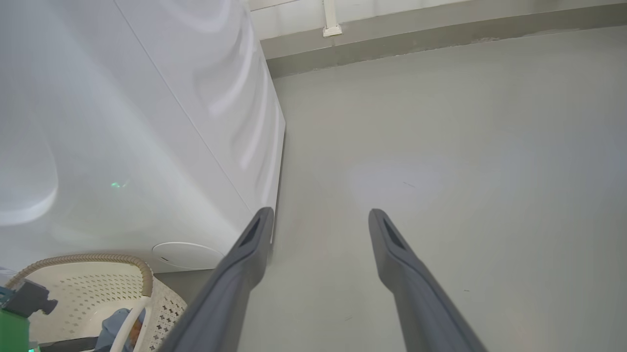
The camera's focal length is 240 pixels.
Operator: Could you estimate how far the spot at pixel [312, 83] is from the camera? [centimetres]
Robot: 82.0 centimetres
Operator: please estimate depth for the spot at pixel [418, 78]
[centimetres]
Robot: 71.4 centimetres
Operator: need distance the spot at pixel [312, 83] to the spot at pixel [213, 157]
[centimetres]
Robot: 62.5 centimetres
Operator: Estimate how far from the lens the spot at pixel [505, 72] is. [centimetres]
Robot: 65.0 centimetres
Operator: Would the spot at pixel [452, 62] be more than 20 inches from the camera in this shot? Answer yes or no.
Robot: yes
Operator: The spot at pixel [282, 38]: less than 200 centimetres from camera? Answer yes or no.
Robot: yes
